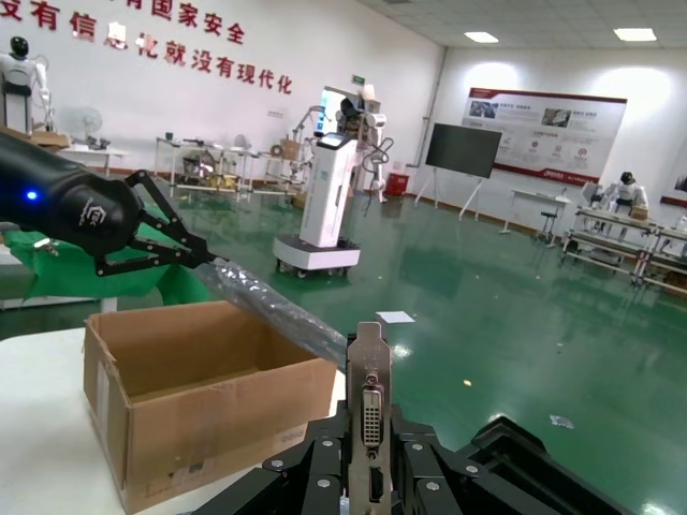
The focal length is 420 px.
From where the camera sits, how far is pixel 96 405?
610 mm

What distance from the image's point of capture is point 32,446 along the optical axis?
0.59 m

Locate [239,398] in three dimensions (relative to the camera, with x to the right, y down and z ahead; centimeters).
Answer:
(-14.2, 18.6, 56.3)

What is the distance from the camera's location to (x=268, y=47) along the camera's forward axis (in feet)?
19.25

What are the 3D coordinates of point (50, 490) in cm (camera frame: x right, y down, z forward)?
(-37.5, 29.3, 52.9)

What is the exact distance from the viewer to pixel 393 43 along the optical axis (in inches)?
277.93

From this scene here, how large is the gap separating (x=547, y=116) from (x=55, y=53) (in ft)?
22.01

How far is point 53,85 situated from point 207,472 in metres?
5.53

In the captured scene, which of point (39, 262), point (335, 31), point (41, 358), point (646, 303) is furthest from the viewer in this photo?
point (335, 31)

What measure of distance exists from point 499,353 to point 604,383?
0.69m

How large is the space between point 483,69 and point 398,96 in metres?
1.52

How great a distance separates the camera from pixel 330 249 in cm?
355.9

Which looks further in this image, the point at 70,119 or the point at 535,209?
the point at 535,209

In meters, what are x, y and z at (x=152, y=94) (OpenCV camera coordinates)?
(-2.397, -2.058, 5.190)

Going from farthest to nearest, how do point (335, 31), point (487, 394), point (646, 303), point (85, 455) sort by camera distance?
point (335, 31), point (646, 303), point (487, 394), point (85, 455)

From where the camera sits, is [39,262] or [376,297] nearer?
[39,262]

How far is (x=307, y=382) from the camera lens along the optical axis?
2.092ft

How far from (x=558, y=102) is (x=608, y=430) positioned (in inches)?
227.52

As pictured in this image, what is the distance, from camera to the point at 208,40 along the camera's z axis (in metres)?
5.37

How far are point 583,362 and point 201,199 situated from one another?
4.66m

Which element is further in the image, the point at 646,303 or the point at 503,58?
the point at 503,58

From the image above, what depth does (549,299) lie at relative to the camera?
423.7 centimetres

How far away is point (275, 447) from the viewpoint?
645mm
